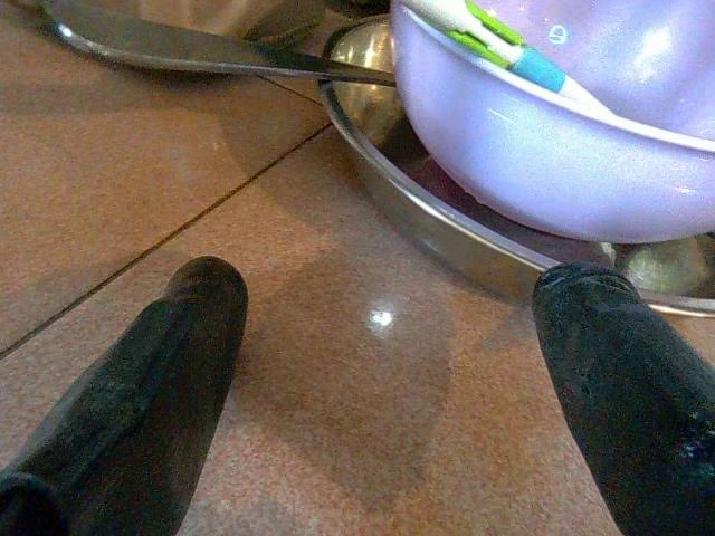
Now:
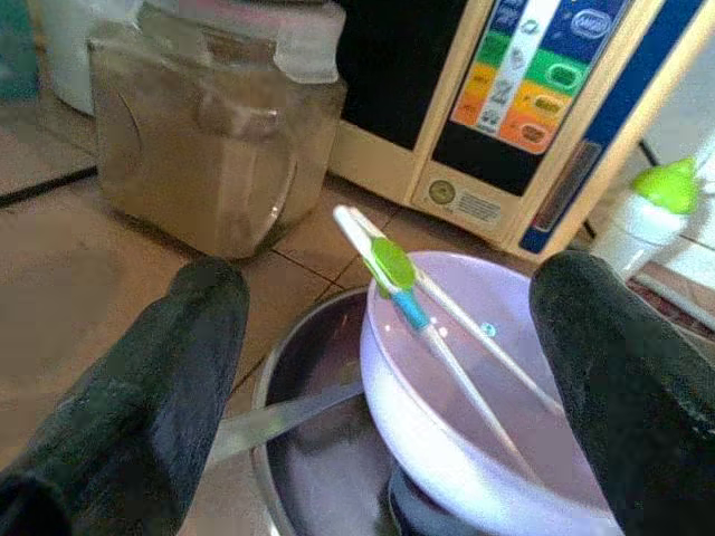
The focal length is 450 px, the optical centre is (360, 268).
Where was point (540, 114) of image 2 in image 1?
out of view
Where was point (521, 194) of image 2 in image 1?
out of view
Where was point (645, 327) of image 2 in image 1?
on the gripper
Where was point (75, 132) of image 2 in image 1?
out of view
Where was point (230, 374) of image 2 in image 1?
on the gripper
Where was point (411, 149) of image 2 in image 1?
out of view
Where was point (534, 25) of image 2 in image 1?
out of view
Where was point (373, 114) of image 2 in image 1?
out of view
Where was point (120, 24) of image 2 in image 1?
out of view
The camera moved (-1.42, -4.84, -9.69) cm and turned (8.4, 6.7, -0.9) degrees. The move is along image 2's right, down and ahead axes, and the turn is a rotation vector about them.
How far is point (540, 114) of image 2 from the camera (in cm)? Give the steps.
Match in image 1: out of view, so can't triangulate
Depth by eye ≈ 28.7 cm
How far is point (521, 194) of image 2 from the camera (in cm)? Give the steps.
Match in image 1: out of view, so can't triangulate
Depth by eye ≈ 31.6 cm
